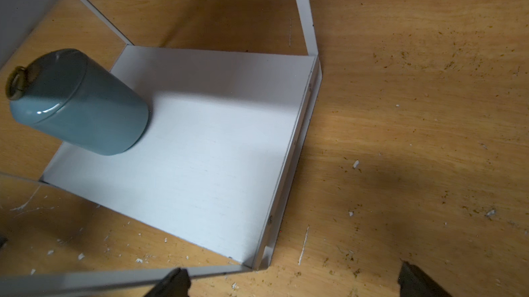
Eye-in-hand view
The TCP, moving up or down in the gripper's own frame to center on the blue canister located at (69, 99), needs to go 4.1 centimetres up.
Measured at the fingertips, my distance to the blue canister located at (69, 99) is 22.0 centimetres.
